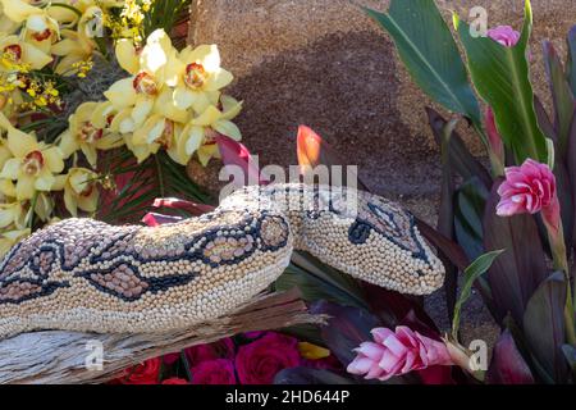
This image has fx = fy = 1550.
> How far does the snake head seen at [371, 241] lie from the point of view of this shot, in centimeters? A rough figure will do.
I'd estimate 171 cm.
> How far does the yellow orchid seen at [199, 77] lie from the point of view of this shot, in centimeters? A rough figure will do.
I'd estimate 209 cm.
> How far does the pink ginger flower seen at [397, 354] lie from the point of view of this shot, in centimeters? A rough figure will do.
I'd estimate 166 cm.
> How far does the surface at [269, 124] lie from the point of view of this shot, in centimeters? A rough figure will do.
I'd estimate 222 cm.
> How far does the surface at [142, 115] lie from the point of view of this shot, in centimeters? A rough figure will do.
I'd estimate 210 cm.
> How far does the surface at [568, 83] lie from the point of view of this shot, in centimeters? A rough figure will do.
I'd estimate 194 cm.
